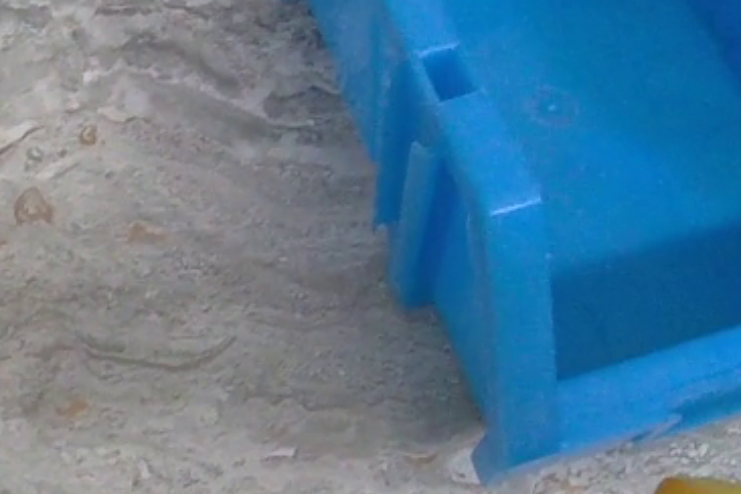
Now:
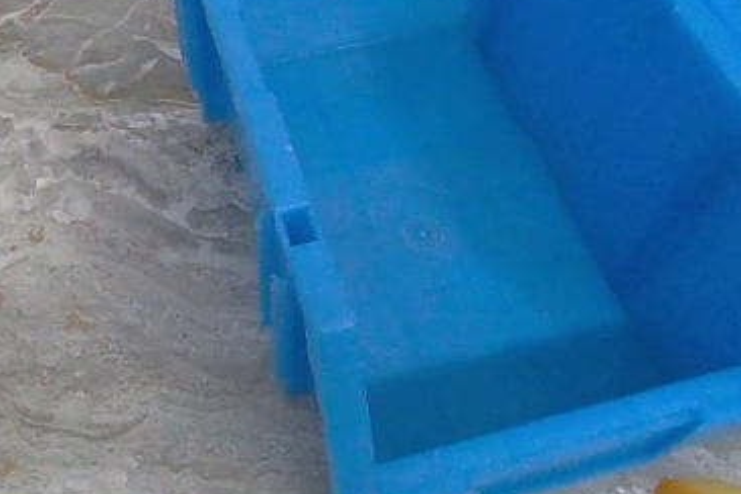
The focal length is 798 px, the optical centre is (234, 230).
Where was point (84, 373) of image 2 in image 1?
[156, 293]
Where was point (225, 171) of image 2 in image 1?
[304, 49]
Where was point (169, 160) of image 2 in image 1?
[236, 41]
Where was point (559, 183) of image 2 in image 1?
[718, 36]
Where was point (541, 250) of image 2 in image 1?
[701, 118]
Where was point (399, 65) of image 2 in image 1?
out of view
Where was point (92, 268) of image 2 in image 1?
[156, 171]
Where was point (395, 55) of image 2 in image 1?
out of view
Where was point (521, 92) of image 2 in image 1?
out of view
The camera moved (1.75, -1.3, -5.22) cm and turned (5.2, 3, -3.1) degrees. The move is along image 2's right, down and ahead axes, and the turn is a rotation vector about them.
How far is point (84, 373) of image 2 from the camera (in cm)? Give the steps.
Same point in image 1: (156, 293)
Lens distortion: small
Corrected for the turn = (156, 293) rotated by (-5.2, -3, 3.1) degrees = (107, 362)
Disparity in x = 107 - 84 = 23 px
Pixels from centre = 107 - 234 = -127 px
Depth = (focal length * move right - pixels from centre * move ahead) / disparity = (798 * 1.75 - (-127) * (-5.22)) / 23 = (1396.5 - 662.94) / 23 = 733.56 / 23 = 31.9 cm
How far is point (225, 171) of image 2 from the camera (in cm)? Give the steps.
Same point in image 1: (304, 49)
Lens distortion: small
Corrected for the turn = (304, 49) rotated by (-5.2, -3, 3.1) degrees = (269, 127)
Disparity in x = 269 - 225 = 44 px
Pixels from centre = 269 - 234 = 35 px
Depth = (focal length * move right - pixels from centre * move ahead) / disparity = (798 * 1.75 - 35 * (-5.22)) / 44 = (1396.5 - (-182.7)) / 44 = 1579.2 / 44 = 35.9 cm
